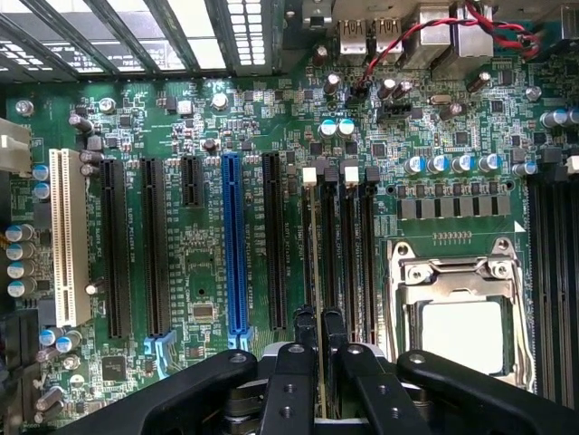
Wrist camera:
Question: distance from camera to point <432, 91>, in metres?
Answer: Roughly 0.192 m.

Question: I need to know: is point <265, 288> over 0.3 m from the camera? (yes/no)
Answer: No.

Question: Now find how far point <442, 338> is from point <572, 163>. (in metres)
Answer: Roughly 0.109 m.

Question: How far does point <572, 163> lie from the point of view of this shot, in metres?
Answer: Roughly 0.176 m.

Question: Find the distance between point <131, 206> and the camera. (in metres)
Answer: Roughly 0.185 m.

